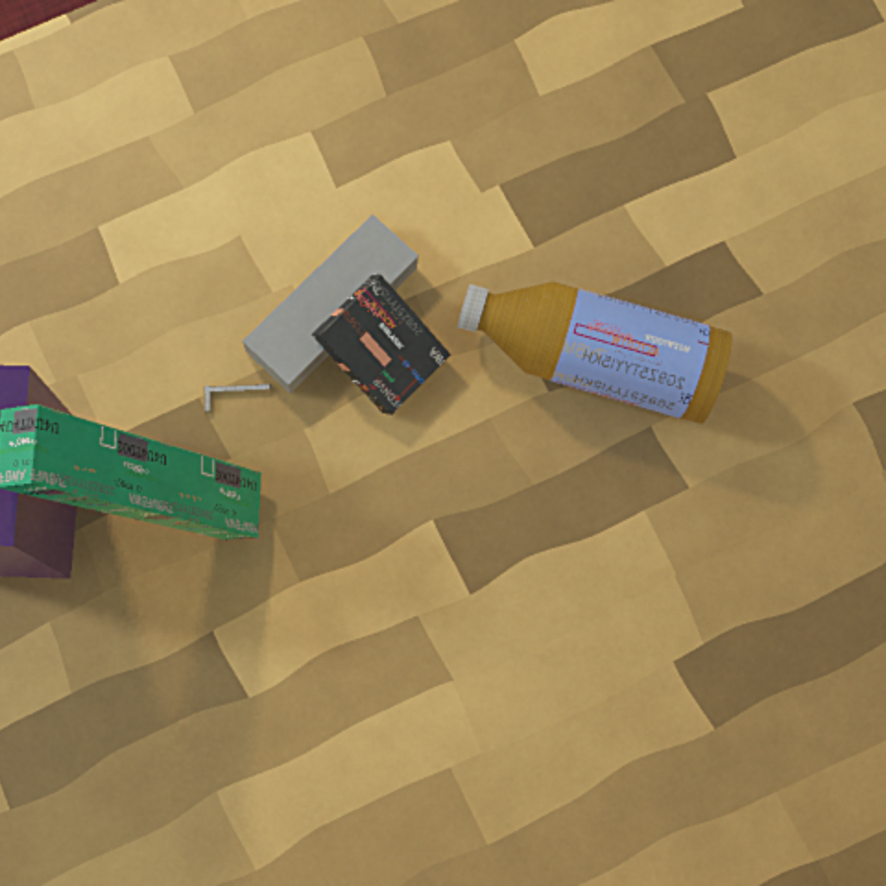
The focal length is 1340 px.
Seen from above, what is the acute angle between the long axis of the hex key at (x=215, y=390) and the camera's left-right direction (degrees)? 3
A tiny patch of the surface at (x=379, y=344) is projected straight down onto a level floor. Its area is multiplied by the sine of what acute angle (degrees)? 65
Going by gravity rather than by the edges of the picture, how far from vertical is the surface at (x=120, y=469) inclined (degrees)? 33
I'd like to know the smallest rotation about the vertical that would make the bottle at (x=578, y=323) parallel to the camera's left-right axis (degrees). 16
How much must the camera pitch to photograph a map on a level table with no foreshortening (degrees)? 13
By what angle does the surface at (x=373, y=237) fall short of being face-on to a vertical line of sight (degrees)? 0
